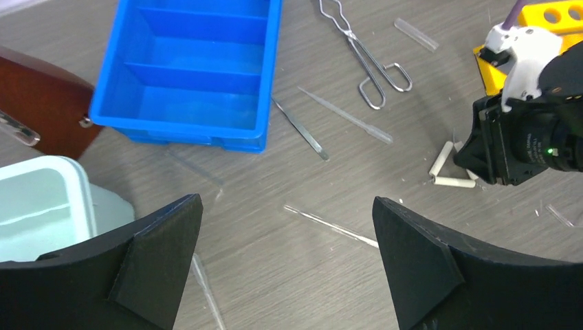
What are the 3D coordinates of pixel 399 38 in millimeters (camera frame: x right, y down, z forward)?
(167, -198, 459)

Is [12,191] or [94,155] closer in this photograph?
[12,191]

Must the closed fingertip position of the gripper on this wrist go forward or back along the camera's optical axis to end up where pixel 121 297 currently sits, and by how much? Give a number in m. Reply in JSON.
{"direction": "back", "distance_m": 0.070}

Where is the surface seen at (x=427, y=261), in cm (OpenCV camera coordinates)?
(4.2, 3.0, 9.2)

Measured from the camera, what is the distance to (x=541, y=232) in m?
0.395

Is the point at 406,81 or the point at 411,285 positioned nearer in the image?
the point at 411,285

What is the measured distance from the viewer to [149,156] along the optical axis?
40.9cm

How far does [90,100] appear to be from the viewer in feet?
1.247

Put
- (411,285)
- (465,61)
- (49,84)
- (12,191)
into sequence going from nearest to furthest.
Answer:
(411,285)
(12,191)
(49,84)
(465,61)

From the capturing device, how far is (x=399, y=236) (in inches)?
4.54

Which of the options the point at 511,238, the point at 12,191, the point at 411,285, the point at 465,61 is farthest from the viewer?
the point at 465,61

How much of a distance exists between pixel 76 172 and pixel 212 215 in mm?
170

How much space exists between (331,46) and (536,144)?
29.4 cm

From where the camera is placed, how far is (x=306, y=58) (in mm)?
448

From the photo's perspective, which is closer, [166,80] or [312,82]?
[166,80]

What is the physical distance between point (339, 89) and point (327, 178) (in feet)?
0.442

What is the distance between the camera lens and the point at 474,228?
395 mm

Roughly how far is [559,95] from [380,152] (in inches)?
8.80

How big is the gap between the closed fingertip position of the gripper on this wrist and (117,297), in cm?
8.5

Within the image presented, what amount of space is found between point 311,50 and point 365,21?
0.101m

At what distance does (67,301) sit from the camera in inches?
2.39

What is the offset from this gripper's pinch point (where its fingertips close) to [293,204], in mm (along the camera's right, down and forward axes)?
(5, 34, 249)

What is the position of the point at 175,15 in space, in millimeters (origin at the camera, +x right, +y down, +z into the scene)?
(-156, -202, 396)

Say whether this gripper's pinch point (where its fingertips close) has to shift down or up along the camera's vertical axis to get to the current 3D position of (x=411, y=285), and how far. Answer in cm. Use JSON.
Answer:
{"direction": "down", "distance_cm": 2.4}

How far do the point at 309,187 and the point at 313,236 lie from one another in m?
0.066

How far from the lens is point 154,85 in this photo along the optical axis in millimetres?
424

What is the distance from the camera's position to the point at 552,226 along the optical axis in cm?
39.7
